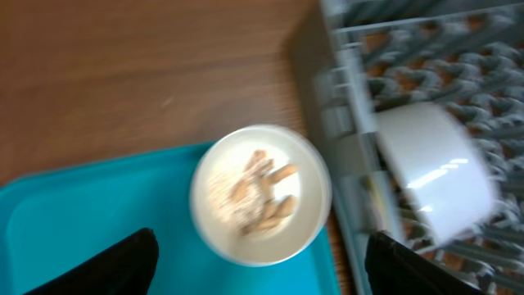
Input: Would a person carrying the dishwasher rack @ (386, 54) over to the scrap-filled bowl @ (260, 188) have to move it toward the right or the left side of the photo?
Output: Left
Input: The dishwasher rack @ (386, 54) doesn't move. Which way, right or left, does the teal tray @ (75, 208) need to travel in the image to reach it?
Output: Right
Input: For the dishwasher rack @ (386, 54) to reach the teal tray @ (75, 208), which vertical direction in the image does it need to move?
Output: Down
